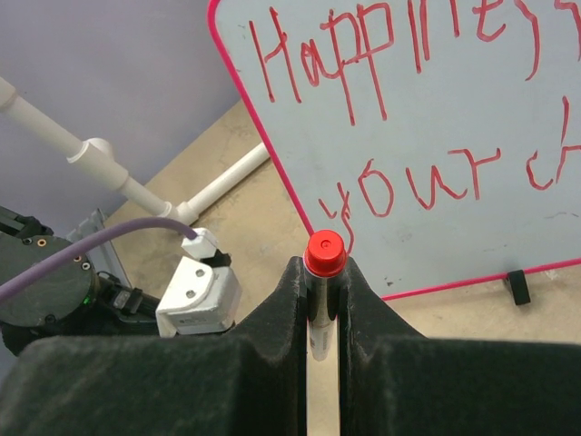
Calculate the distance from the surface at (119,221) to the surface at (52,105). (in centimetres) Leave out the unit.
20.7
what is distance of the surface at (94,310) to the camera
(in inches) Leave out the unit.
11.5
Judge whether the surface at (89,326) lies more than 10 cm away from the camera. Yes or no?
Yes.
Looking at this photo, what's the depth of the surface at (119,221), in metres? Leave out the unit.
0.723
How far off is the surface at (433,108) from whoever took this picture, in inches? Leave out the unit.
10.9
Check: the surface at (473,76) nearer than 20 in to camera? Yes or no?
Yes.
